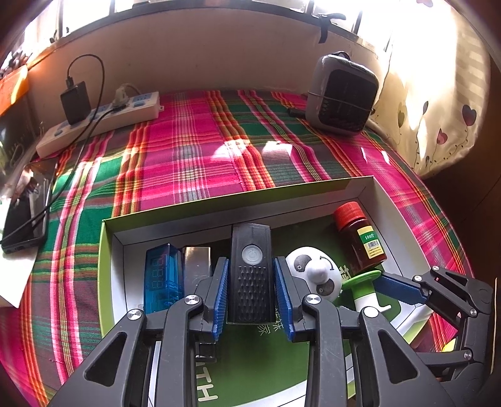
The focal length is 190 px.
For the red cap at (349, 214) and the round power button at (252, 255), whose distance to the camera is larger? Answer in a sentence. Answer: My answer is the red cap.
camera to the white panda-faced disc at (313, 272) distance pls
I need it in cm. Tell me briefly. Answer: Depth: 11.4 cm.
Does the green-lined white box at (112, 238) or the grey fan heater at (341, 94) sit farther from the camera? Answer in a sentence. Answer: The grey fan heater is farther.
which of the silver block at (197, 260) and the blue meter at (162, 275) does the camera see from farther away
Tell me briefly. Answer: Farther: the silver block
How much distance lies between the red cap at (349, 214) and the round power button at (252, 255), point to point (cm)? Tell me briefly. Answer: Close to 8.7 cm.
